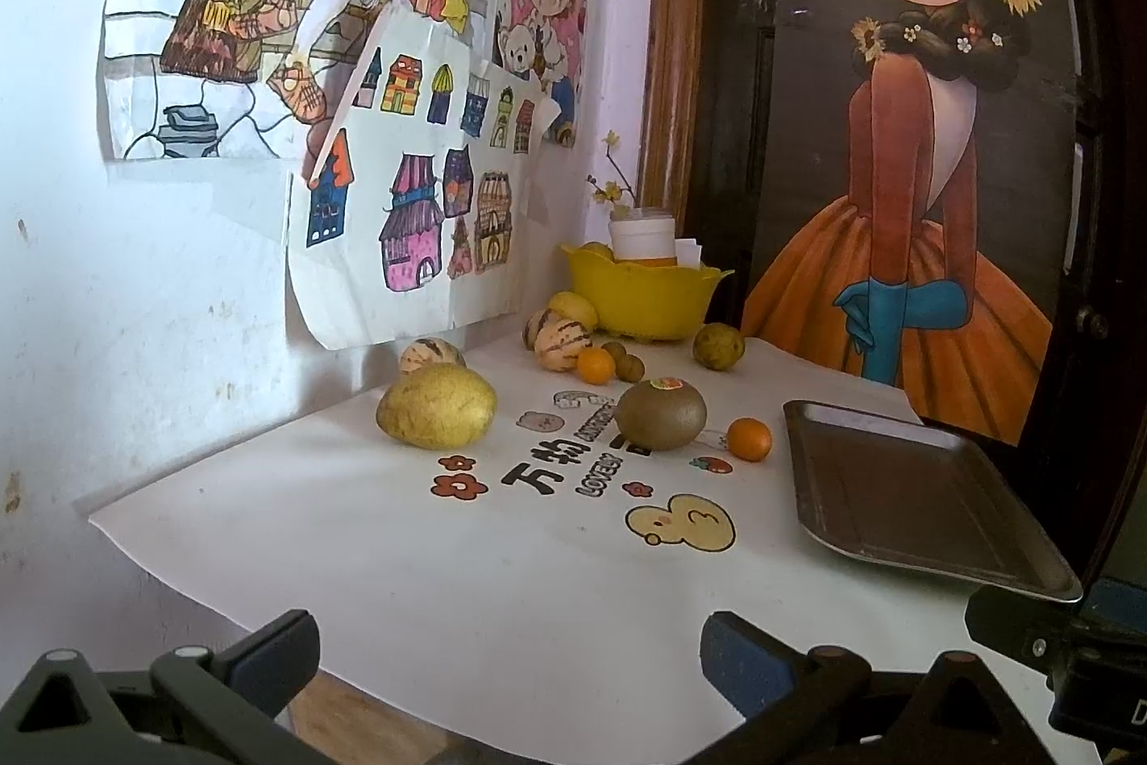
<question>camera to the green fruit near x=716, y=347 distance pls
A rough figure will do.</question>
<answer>0.61 m</answer>
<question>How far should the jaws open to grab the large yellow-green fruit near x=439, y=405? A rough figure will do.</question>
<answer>0.06 m</answer>
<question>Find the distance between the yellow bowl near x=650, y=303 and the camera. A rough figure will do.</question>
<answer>0.66 m</answer>
